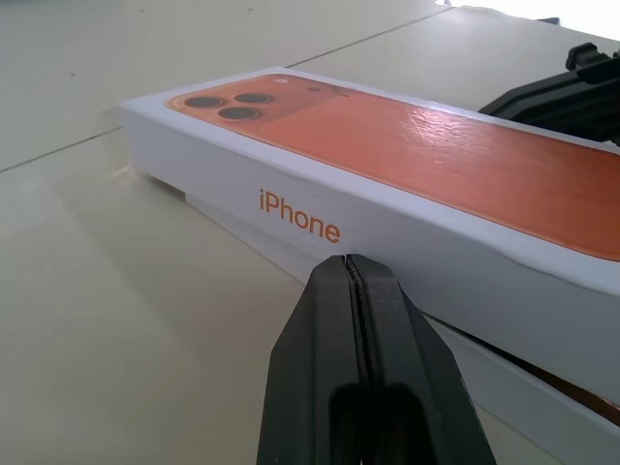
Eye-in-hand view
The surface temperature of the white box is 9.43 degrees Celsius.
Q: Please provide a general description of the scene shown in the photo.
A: A white iPhone box with an orange phone pictured on its top rests on a pale, tiled-looking surface. The upper part of the box appears slightly raised from the lower part. A black gripper is visible in the foreground, and another dark mechanical part is at the right.
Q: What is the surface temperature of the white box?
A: The surface temperature of the white box is 9.43 degrees Celsius.
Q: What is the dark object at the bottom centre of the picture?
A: It is a black gripper with its two jaws close together.
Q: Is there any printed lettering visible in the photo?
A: Yes, printed lettering is visible.
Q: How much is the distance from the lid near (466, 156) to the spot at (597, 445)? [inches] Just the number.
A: 3.2
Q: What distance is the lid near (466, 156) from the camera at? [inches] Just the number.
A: 4.8
